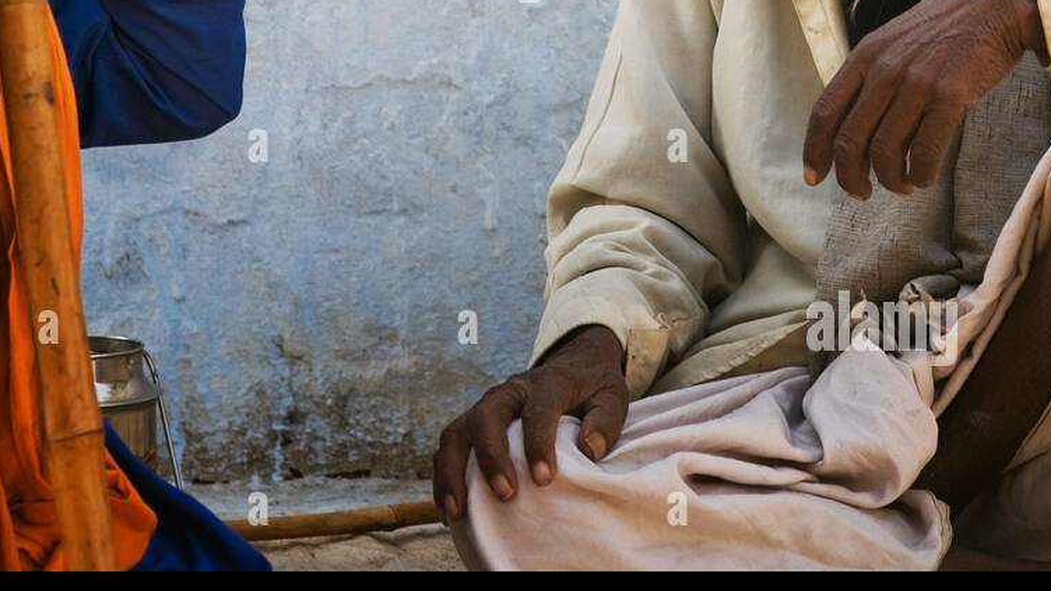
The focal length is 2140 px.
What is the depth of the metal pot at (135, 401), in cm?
356.2
